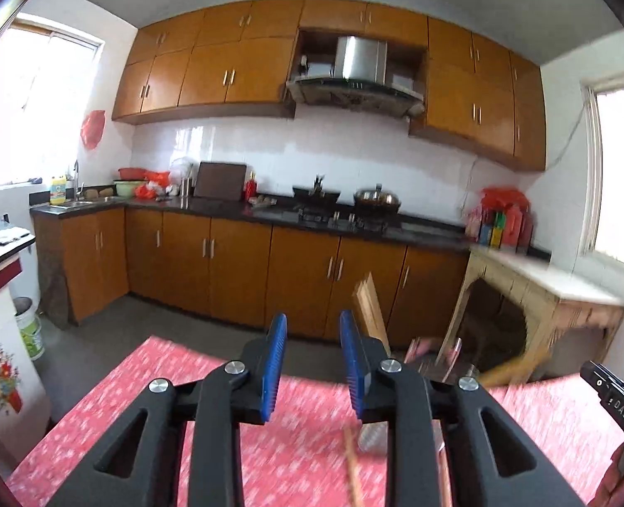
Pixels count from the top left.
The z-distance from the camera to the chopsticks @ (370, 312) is twenty-seven centimetres.
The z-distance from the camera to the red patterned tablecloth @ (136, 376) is thirty-three centimetres.
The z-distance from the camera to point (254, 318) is one hundred fifty-one centimetres.
